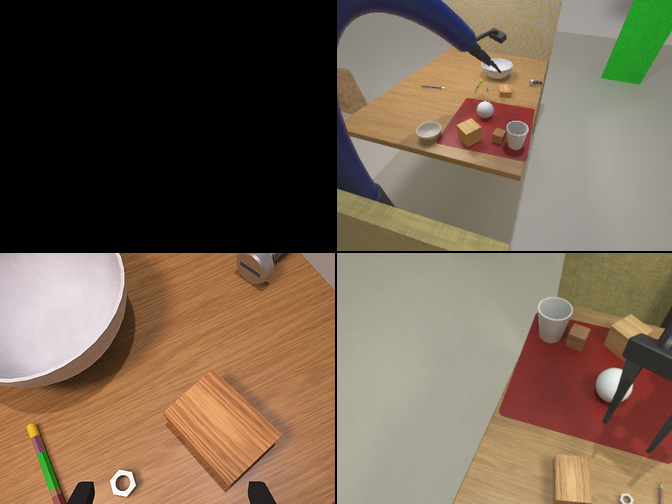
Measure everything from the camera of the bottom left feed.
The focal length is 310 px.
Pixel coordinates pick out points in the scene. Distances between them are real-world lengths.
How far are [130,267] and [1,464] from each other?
0.242 meters

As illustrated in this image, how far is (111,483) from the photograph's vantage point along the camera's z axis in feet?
0.816

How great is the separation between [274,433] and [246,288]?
161mm

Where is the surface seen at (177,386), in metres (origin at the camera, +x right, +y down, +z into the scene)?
(0.009, 0.008, 0.284)

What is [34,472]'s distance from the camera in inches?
10.71

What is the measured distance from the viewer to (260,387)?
27.2 centimetres

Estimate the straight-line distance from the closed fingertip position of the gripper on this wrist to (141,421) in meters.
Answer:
0.156

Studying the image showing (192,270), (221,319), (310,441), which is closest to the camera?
(310,441)

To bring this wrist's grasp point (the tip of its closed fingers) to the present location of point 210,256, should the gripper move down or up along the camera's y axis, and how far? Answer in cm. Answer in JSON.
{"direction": "up", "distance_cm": 17.8}

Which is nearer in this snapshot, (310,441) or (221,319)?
(310,441)

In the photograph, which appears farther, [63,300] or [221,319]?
[63,300]

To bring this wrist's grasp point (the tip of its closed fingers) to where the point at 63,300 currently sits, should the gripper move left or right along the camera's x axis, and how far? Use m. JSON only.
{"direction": "left", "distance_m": 0.116}

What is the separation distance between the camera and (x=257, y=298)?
0.308 metres

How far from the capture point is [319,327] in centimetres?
28.6

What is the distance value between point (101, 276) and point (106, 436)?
0.534ft

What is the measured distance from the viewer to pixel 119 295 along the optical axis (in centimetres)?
24.7

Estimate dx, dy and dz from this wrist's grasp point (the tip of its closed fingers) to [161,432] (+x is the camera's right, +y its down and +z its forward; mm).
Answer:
(-7, 4, 147)

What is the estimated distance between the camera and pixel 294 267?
1.035ft

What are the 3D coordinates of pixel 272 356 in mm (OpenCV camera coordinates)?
(96, -20, 282)

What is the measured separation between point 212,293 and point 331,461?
0.625 feet

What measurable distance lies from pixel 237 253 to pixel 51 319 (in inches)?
8.45

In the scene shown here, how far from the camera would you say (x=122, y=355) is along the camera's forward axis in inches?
12.00

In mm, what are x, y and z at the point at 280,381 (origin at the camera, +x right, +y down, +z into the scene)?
(101, 3, 271)

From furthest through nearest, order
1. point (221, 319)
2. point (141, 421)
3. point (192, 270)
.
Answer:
point (192, 270)
point (221, 319)
point (141, 421)

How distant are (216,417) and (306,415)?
0.082 meters

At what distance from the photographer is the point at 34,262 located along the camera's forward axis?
323 millimetres

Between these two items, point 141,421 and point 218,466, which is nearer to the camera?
point 218,466
